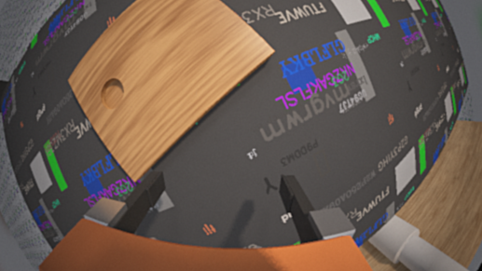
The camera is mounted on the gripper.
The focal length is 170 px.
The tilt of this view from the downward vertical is 8°.
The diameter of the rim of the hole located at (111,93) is 0.03 metres.
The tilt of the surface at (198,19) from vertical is 90°.
